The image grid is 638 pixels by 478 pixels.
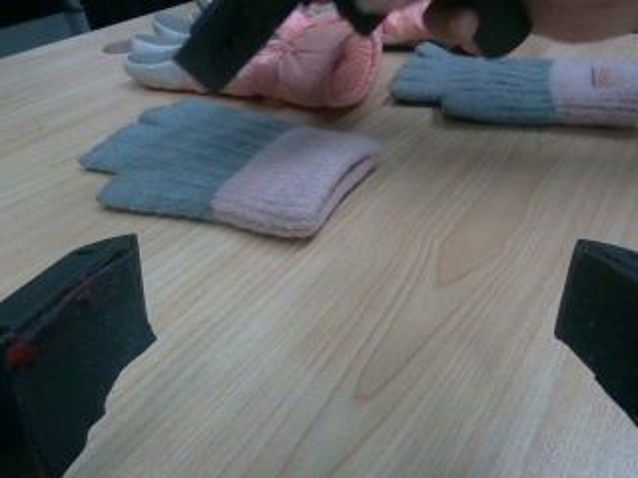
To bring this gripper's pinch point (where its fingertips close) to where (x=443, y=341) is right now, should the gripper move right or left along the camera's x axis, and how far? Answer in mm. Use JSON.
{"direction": "right", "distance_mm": 36}

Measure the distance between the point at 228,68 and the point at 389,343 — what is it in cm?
13.0

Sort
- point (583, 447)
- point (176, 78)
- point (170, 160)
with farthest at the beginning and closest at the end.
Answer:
point (176, 78)
point (170, 160)
point (583, 447)

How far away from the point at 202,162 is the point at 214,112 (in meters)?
0.057

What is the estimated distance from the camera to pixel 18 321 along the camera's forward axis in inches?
2.39

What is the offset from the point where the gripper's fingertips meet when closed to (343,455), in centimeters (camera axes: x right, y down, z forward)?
(0.0, 5.4, 0.9)

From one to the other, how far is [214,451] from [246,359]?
0.031m

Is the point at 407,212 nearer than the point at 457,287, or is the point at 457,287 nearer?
the point at 457,287

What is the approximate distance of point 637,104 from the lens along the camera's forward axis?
24.5cm

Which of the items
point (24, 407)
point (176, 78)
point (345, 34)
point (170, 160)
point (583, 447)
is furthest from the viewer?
point (176, 78)

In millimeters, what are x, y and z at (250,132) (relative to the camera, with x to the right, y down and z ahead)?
(-39, -61, 246)

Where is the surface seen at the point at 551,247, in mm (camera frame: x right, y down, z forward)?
(98, 4, 184)

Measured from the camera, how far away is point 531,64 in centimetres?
29.2

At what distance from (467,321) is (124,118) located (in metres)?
0.261

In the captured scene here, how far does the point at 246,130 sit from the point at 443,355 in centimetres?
16.7

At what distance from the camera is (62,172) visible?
24.5 centimetres

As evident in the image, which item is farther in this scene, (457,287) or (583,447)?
(457,287)

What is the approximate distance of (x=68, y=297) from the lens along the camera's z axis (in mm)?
69

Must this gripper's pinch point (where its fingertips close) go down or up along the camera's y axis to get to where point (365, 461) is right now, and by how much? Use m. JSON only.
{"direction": "down", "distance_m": 0.055}

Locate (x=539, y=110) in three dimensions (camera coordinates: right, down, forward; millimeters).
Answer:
(130, -76, 257)

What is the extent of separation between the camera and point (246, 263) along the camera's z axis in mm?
182

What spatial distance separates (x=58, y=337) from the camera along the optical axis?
6.6 cm

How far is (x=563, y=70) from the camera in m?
0.280

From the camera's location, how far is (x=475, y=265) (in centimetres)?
17.7

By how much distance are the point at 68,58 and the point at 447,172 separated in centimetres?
37.6

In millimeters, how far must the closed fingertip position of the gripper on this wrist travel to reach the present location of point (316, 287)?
59

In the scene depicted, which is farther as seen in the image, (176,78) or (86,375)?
(176,78)
